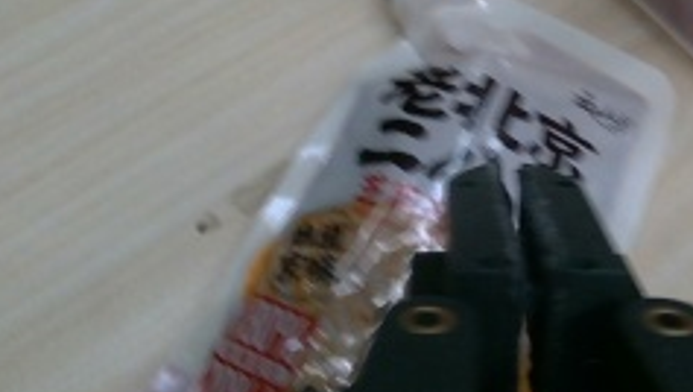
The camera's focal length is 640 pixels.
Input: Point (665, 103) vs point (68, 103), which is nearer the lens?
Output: point (665, 103)
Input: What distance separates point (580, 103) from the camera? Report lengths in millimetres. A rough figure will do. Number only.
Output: 178
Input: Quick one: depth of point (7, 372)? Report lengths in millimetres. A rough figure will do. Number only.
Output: 173
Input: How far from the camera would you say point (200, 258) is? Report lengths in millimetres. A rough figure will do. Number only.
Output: 178
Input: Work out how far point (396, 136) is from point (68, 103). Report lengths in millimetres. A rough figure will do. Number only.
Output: 101
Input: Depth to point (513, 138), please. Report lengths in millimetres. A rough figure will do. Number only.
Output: 168
